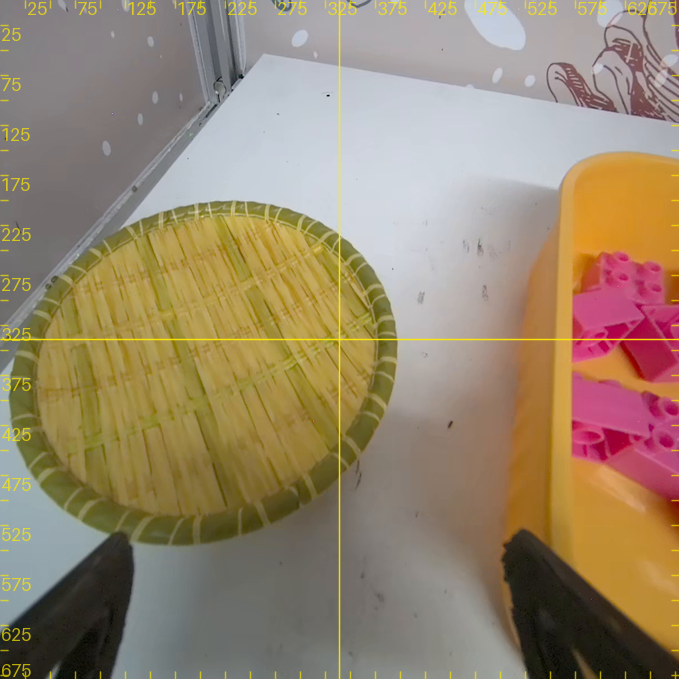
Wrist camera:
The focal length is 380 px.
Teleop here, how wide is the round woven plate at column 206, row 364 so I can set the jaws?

0.172 metres

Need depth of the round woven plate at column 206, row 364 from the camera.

0.192 metres

